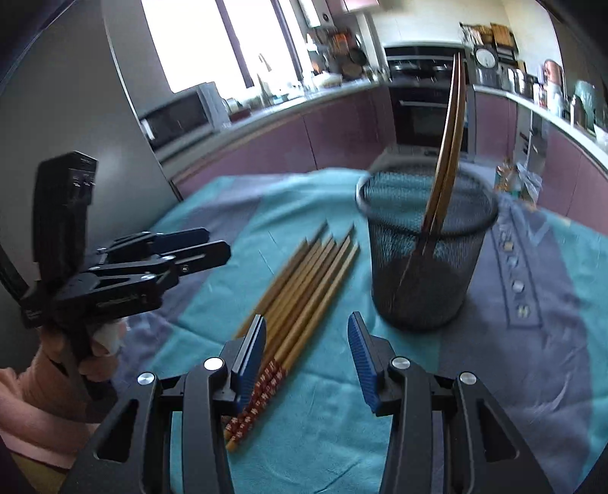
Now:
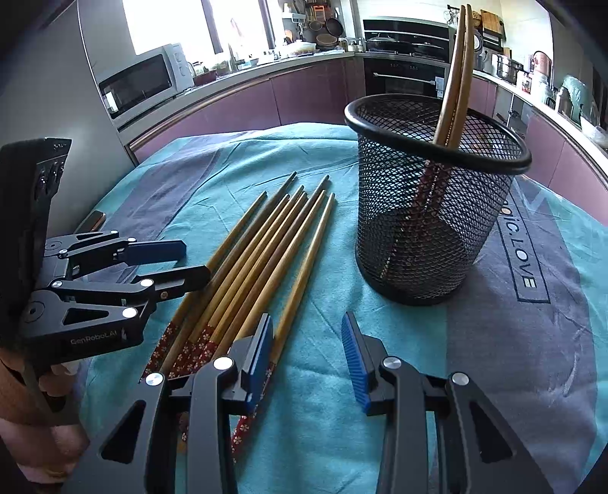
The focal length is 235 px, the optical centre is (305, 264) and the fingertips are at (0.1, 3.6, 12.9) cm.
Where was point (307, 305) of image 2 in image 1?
[331, 331]
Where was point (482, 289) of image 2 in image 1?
[475, 320]
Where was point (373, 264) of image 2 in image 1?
[383, 300]
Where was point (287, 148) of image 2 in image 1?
[320, 196]
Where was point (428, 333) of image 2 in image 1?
[424, 355]
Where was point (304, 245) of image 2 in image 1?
[330, 283]
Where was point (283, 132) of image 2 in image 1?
[316, 179]
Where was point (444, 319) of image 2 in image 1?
[438, 344]
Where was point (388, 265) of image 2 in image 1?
[394, 299]
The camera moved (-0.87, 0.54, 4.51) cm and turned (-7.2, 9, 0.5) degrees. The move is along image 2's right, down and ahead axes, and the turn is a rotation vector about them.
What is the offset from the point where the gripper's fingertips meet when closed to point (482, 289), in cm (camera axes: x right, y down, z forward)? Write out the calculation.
In image 1: (475, 320)
Lens distortion: significant, but it mostly cancels in the depth
Without the rotation = (475, 320) rotated by (7.2, -9, -0.5) degrees = (422, 285)
Shift in x = 422 - 482 = -60 px
Pixels from centre = 422 - 305 = 117 px
Depth = (focal length * move right - pixels from centre * move ahead) / shift = (235 * (-0.87) - 117 * 4.51) / (-60) = (-204.45 - 527.67) / (-60) = -732.12 / (-60) = 12.2 cm
Right of the camera: about 11.6 cm
Down from the camera: about 1.7 cm
From the fingertips = (right, down, depth) - fingertips = (11.6, 1.7, 12.2) - (0.1, 3.6, 12.9) = (11.5, -1.9, -0.7) cm
Between the fingers? no
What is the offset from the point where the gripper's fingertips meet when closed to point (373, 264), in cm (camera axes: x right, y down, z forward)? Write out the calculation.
In image 1: (383, 300)
Lens distortion: small
Without the rotation = (383, 300) rotated by (7.2, -9, -0.5) degrees = (343, 269)
Shift in x = 343 - 373 = -30 px
Pixels from centre = 343 - 305 = 38 px
Depth = (focal length * move right - pixels from centre * move ahead) / shift = (235 * (-0.87) - 38 * 4.51) / (-30) = (-204.45 - 171.38) / (-30) = -375.83 / (-30) = 12.5 cm
Right of the camera = (x - centre x) * depth / focal length = (373 - 305) * 12.5 / 235 = 3.6 cm
Down from the camera = (y - centre y) * depth / focal length = (264 - 264) * 12.5 / 235 = 0.0 cm
From the fingertips = (right, down, depth) - fingertips = (3.6, 0.0, 12.5) - (0.1, 3.6, 12.9) = (3.5, -3.6, -0.4) cm
Between the fingers? no
